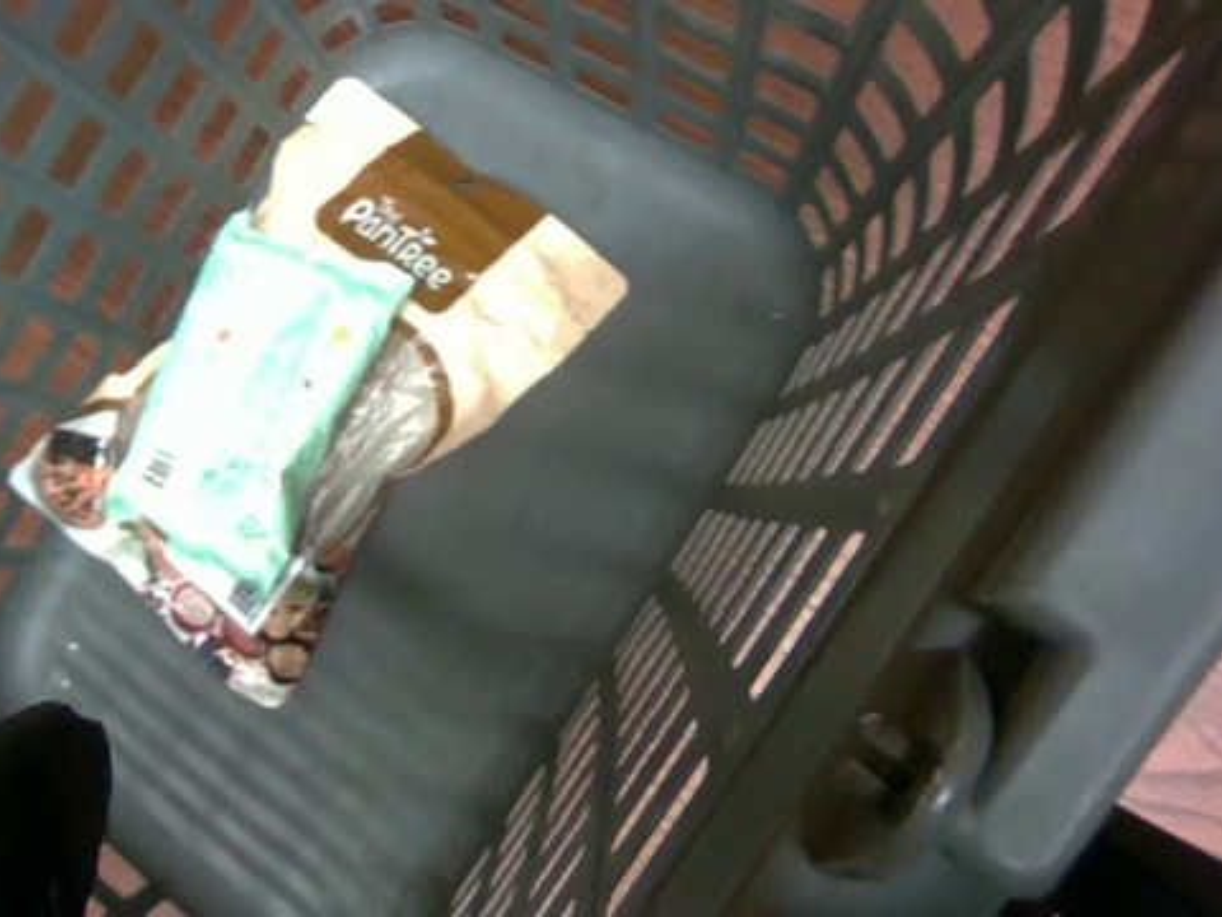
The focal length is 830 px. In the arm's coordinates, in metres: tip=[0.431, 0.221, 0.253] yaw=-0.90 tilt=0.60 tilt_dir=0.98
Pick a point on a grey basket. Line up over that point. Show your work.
Grey basket: pixel (826, 151)
Where the gripper would land: (607, 618)
Offset right in the picture ≈ 0.073 m
Offset up in the picture ≈ 0.151 m
Picture right, in the arm's axes = (cos(yaw), sin(yaw)) = (cos(-0.90), sin(-0.90)) = (0.622, -0.783)
Picture up, in the arm's axes = (-sin(yaw), cos(yaw)) = (0.783, 0.622)
Move = offset right × picture right + offset up × picture up = 0.073 × (0.622, -0.783) + 0.151 × (0.783, 0.622) = (0.164, 0.037) m
New position = tip + move = (0.431, 0.221) + (0.164, 0.037) = (0.595, 0.258) m
Distance to move = √(0.164² + 0.037²) = 0.168 m
Lined up already (within 0.02 m)? 0.168 ≥ 0.02, so no
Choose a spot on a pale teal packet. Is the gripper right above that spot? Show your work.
Pale teal packet: pixel (288, 314)
Where the gripper would land: (607, 618)
Offset right in the picture ≈ -0.108 m
Offset up in the picture ≈ 0.106 m
Picture right, in the arm's axes = (cos(yaw), sin(yaw)) = (cos(-0.90), sin(-0.90)) = (0.622, -0.783)
Picture up, in the arm's axes = (-sin(yaw), cos(yaw)) = (0.783, 0.622)
Move = offset right × picture right + offset up × picture up = -0.108 × (0.622, -0.783) + 0.106 × (0.783, 0.622) = (0.016, 0.150) m
New position = tip + move = (0.431, 0.221) + (0.016, 0.150) = (0.447, 0.371) m
Distance to move = √(0.016² + 0.150²) = 0.151 m
Lined up (within 0.02 m)? 0.151 ≥ 0.02, so no
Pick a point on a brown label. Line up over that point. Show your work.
Brown label: pixel (428, 217)
Where the gripper would land: (607, 618)
Offset right in the picture ≈ -0.065 m
Offset up in the picture ≈ 0.150 m
Picture right, in the arm's axes = (cos(yaw), sin(yaw)) = (cos(-0.90), sin(-0.90)) = (0.622, -0.783)
Picture up, in the arm's axes = (-sin(yaw), cos(yaw)) = (0.783, 0.622)
Move = offset right × picture right + offset up × picture up = -0.065 × (0.622, -0.783) + 0.150 × (0.783, 0.622) = (0.077, 0.144) m
New position = tip + move = (0.431, 0.221) + (0.077, 0.144) = (0.508, 0.365) m
Distance to move = √(0.077² + 0.144²) = 0.163 m
Lined up already (within 0.02 m)? 0.163 ≥ 0.02, so no
